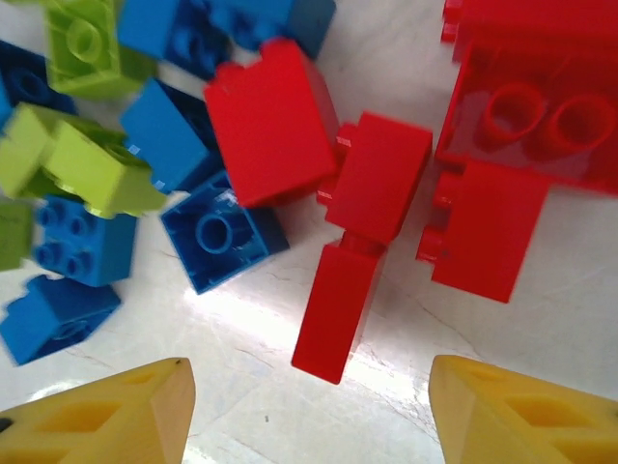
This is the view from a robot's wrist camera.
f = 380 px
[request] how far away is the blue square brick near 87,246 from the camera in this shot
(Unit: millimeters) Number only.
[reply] 149
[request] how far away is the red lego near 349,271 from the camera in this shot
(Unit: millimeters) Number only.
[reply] 105
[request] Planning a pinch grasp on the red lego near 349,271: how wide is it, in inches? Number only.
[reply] 0.6
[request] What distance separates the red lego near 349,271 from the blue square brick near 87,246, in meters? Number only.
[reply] 0.108
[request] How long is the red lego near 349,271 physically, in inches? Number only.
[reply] 1.7
